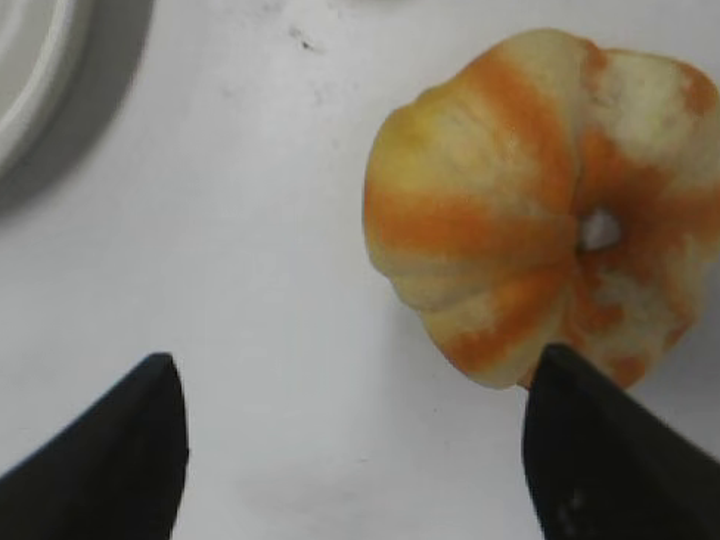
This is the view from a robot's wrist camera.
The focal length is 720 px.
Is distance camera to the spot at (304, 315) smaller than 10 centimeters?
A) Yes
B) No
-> B) No
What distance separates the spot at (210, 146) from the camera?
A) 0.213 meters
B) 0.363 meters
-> A) 0.213 meters
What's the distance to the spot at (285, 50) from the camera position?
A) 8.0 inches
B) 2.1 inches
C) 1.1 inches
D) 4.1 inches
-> A) 8.0 inches
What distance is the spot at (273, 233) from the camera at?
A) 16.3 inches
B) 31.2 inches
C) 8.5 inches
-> C) 8.5 inches
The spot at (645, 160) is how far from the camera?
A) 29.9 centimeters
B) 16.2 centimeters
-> B) 16.2 centimeters
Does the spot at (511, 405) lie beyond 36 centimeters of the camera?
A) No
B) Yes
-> A) No
